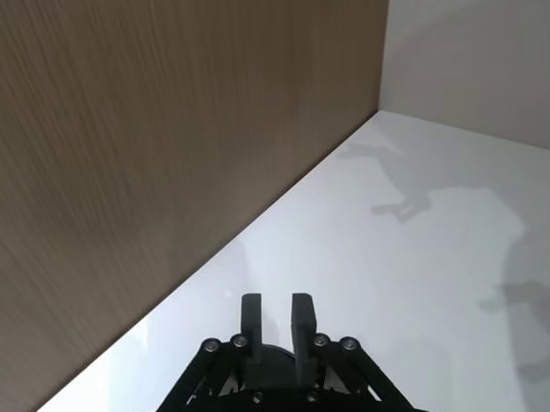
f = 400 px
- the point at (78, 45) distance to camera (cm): 31.0
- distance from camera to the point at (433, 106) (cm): 75.2
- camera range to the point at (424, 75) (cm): 72.9
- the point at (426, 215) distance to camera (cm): 58.0
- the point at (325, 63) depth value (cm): 61.0
